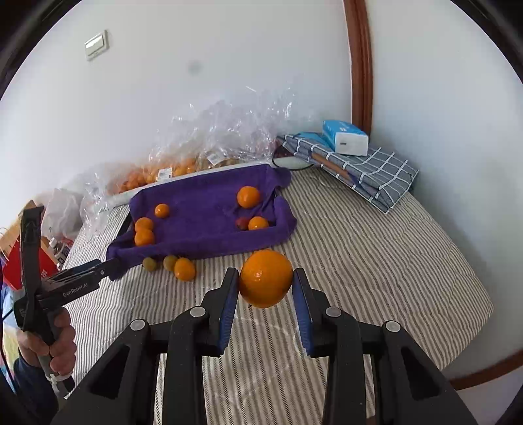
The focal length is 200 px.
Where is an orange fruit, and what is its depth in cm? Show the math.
Pixel: (265, 275)
Endpoints: (240, 270), (290, 287)
Apparent size = √((290 − 240)² + (287 − 270)²) = 53 px
Real size ≈ 3.0 cm
Depth = focal length × real size / apparent size = 200 × 3.0 / 53 = 11.3 cm
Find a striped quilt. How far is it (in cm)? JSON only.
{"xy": [378, 266], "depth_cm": 26.0}
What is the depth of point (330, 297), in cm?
23.7
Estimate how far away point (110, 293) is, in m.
0.267
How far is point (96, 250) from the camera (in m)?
0.353
